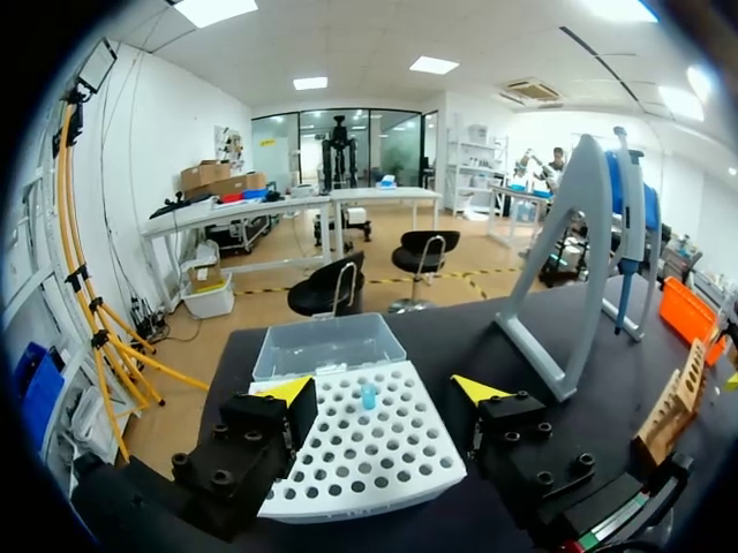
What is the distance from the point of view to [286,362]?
0.24 metres

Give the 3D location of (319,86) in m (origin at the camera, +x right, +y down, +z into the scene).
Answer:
(-1.141, -3.764, 3.308)

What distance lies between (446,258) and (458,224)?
1548 mm

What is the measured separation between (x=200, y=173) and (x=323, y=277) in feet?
7.63

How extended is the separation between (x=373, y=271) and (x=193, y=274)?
1.57m

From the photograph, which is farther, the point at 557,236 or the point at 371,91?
the point at 371,91

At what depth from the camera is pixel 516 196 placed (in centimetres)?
258.9

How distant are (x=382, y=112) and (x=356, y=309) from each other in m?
5.14

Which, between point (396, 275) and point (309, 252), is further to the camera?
point (309, 252)

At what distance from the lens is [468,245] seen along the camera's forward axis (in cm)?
289.3

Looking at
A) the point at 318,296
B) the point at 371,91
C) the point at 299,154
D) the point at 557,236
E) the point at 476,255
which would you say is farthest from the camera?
the point at 299,154

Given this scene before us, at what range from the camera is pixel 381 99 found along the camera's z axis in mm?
4329

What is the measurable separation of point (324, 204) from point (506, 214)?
4541 millimetres

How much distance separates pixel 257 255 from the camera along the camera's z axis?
262.9 centimetres

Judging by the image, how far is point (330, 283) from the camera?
0.97 m

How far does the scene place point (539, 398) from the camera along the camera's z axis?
0.21m

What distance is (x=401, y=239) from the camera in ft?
3.87

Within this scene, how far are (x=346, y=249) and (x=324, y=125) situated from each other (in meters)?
3.82

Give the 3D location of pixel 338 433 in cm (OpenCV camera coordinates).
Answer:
(-2.6, 9.0, 13.1)

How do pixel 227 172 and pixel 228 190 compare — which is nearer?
pixel 228 190

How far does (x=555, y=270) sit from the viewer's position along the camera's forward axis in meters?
2.06

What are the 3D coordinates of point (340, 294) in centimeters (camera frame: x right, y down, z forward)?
(-18.2, 2.7, 109.7)

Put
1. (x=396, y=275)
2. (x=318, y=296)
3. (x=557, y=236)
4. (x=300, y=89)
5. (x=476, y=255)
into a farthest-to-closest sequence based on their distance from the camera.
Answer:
1. (x=300, y=89)
2. (x=476, y=255)
3. (x=396, y=275)
4. (x=318, y=296)
5. (x=557, y=236)
